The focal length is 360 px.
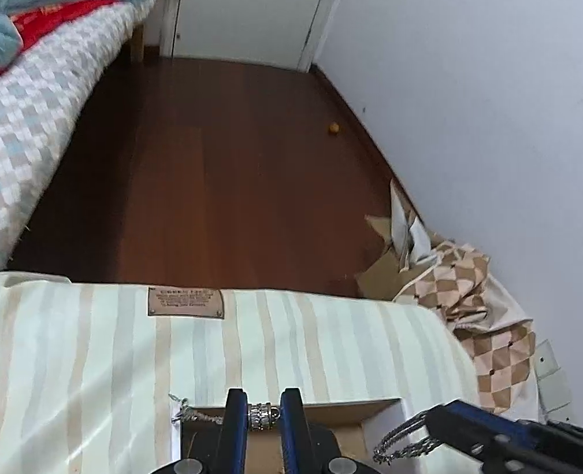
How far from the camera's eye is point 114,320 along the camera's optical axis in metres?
0.293

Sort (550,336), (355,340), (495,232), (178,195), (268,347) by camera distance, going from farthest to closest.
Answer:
(178,195)
(495,232)
(550,336)
(355,340)
(268,347)

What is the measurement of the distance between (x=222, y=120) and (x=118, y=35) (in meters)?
0.619

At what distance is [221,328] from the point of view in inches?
12.67

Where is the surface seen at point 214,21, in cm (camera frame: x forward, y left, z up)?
(179.5, 40.9, 130.4)

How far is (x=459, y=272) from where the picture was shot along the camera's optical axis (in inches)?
28.66

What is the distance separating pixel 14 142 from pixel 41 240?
1.691ft

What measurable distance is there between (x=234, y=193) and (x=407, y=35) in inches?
38.95

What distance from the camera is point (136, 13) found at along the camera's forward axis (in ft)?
3.576

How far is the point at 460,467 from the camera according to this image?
0.291m

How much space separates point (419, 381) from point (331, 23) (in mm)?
2147

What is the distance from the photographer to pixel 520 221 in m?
0.823

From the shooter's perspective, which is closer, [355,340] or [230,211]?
[355,340]

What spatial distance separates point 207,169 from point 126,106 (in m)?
0.574

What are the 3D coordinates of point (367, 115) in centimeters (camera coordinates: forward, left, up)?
(160.3, -36.5, 58.6)

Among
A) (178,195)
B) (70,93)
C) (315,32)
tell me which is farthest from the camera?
(315,32)

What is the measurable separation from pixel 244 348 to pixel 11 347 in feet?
0.748

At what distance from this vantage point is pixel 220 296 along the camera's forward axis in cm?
34.7

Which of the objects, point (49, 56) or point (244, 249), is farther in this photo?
point (244, 249)

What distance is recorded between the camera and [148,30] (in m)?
1.720

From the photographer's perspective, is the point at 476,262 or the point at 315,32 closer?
the point at 476,262

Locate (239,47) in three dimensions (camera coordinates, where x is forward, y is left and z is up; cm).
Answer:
(196.2, 28.7, 119.4)

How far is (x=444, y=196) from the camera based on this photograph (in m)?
1.131
